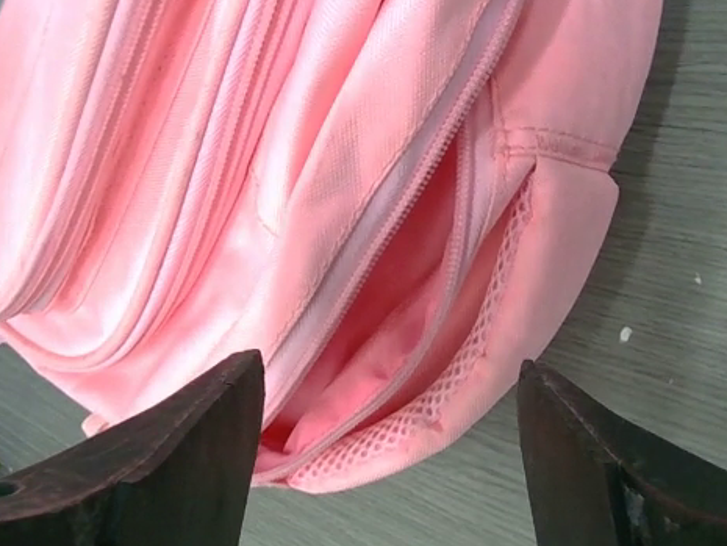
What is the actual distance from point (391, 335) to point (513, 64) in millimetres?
78

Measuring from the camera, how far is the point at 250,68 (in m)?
0.17

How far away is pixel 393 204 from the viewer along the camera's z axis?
0.533 feet

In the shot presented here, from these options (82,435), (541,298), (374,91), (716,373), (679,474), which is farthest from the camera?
(82,435)

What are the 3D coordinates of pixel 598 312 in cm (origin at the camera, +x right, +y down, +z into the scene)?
(8.2, 1.4, 23.0)

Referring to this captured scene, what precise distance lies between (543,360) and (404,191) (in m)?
0.11

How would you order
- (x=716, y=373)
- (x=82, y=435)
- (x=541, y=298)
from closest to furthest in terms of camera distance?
(x=541, y=298) < (x=716, y=373) < (x=82, y=435)

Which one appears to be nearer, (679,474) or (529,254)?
(679,474)

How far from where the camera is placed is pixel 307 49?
165 millimetres

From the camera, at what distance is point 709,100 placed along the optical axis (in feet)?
0.71

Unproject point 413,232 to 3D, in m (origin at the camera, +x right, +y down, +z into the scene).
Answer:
(0.014, -0.011, 0.182)

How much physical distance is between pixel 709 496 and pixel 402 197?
104 mm

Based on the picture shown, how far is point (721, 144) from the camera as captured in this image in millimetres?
212

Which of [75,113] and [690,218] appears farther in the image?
[690,218]

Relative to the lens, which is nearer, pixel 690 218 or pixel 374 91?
pixel 374 91

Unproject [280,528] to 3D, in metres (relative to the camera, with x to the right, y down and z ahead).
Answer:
(-0.037, 0.115, 0.302)

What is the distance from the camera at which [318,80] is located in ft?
0.54

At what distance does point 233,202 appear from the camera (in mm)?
186

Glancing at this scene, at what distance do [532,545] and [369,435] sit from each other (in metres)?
0.09

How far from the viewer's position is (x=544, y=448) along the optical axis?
117 millimetres

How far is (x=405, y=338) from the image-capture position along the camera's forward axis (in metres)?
0.19

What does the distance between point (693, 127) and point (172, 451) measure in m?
0.20
